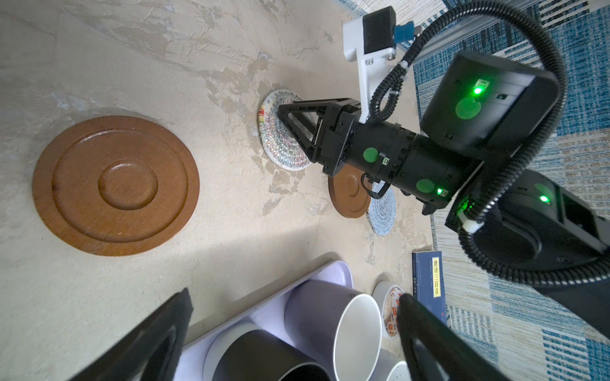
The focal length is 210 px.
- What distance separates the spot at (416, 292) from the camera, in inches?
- 19.6 in
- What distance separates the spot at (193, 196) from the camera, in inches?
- 8.2 in
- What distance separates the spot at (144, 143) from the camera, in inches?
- 7.4 in
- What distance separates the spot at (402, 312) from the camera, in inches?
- 3.6 in
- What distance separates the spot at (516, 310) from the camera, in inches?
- 20.5 in
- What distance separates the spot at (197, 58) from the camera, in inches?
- 9.1 in
